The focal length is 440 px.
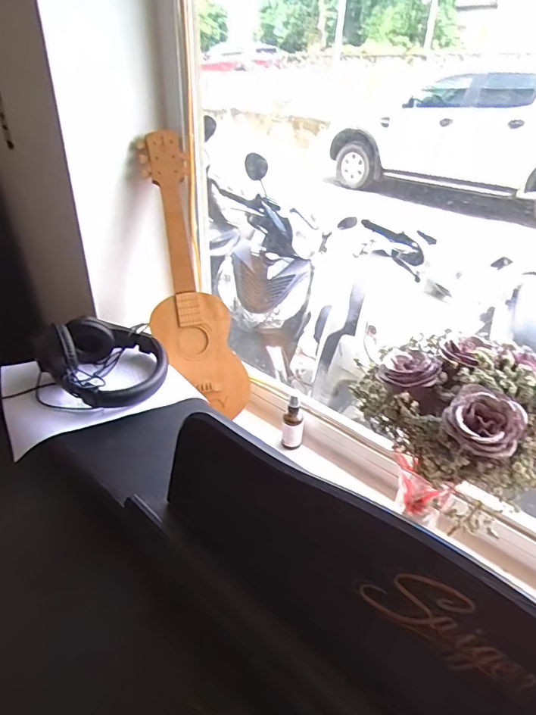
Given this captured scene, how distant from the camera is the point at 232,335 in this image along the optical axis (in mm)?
1751

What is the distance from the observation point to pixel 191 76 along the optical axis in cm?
77.4

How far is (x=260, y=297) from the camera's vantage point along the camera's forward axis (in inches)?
67.89

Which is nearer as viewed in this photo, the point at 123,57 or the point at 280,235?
the point at 123,57

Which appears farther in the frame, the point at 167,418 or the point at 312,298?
the point at 312,298

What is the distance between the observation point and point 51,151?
104.9cm

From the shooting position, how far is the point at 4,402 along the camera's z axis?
0.660 meters

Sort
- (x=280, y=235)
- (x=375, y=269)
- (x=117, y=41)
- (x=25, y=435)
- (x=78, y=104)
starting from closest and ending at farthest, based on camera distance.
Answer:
1. (x=25, y=435)
2. (x=78, y=104)
3. (x=117, y=41)
4. (x=280, y=235)
5. (x=375, y=269)

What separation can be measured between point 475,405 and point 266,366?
135.6cm

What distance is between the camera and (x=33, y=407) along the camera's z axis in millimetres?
663

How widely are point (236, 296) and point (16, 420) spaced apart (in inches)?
46.38

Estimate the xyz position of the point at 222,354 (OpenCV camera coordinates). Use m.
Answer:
(-0.083, -0.006, 0.811)

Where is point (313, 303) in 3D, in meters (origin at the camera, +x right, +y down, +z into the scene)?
(0.272, -0.321, 2.609)

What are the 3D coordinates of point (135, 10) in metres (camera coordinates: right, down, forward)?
(-0.249, -0.655, 0.830)

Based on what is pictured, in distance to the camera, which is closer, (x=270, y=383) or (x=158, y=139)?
(x=158, y=139)

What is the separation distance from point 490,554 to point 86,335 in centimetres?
71.2

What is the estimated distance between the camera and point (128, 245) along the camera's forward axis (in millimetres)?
839

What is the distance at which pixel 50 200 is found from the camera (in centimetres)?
115.9

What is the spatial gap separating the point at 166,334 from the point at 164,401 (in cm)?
15.7

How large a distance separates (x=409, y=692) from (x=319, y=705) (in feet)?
0.276

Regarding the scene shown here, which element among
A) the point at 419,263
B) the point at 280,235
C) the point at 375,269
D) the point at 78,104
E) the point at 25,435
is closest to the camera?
the point at 25,435

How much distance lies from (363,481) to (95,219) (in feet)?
2.311

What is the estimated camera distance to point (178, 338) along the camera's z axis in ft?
2.625
